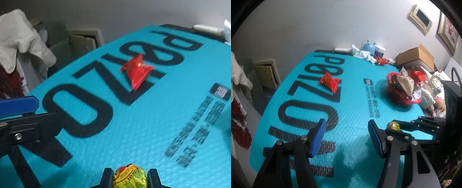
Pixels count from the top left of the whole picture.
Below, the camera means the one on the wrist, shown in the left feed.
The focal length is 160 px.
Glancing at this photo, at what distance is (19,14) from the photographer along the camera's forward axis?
1.937ft

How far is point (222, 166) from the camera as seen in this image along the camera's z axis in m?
0.152

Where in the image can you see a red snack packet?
[137, 72]

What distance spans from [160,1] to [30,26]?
0.568 m

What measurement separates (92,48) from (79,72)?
27.57 inches

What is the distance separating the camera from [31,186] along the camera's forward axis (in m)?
0.178

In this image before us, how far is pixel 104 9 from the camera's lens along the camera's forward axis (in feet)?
2.640

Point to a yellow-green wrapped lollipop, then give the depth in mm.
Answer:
[131,183], 94 mm

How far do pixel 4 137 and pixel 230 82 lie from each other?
347 millimetres

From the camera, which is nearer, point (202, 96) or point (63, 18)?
point (202, 96)

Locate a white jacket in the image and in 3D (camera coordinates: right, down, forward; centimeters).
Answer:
(7,39), at (-47.9, -26.9, 58.7)

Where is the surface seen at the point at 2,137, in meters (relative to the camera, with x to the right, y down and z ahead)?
(-0.068, 0.021, 0.079)

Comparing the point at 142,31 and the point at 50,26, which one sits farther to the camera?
the point at 50,26

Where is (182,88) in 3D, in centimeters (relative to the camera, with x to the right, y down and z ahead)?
(11.6, -1.4, 27.0)

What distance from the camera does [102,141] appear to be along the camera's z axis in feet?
0.706

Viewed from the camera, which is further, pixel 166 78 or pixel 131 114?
pixel 166 78

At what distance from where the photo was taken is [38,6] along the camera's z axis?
1285mm

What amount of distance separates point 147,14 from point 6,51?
2.069ft

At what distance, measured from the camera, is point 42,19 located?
1.394m

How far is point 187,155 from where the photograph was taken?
17.4 centimetres
